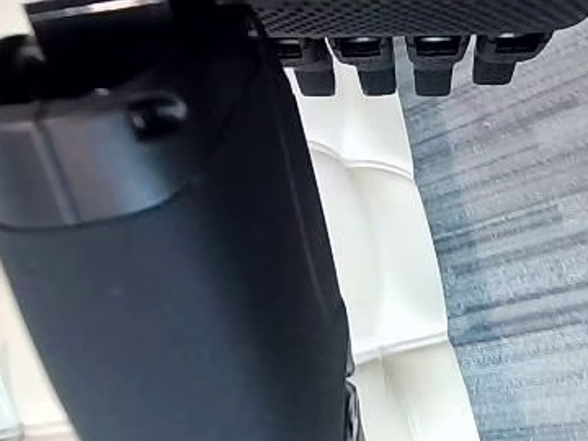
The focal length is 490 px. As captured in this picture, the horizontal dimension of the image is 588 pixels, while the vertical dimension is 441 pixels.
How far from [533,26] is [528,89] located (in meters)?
0.63

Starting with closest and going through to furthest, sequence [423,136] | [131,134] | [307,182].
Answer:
1. [131,134]
2. [307,182]
3. [423,136]

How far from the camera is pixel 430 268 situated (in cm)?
59.3

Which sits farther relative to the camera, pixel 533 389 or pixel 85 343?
pixel 533 389

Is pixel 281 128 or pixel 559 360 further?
pixel 559 360

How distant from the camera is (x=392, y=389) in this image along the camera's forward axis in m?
0.46

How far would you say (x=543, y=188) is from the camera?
598 mm

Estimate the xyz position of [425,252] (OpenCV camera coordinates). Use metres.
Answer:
(0.162, 0.040, 0.597)

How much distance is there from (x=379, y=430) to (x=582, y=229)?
35.2 centimetres

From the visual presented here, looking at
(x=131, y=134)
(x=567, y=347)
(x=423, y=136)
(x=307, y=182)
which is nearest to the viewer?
(x=131, y=134)

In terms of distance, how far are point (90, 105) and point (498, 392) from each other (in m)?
0.69

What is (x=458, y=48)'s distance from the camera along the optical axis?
3.99 inches

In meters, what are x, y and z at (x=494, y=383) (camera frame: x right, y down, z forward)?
(0.258, 0.210, 0.631)

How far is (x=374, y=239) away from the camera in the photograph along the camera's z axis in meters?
0.51

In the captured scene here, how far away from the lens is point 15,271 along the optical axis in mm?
54

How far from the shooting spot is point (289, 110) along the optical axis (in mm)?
70

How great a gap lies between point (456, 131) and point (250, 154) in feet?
2.23

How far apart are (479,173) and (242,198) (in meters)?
0.66

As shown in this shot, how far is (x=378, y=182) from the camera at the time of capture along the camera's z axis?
0.55 meters

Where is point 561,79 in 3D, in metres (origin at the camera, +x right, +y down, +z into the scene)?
(0.350, -0.184, 0.588)

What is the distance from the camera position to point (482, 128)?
655mm

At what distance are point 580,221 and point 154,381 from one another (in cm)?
63.0

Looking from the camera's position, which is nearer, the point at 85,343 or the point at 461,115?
the point at 85,343
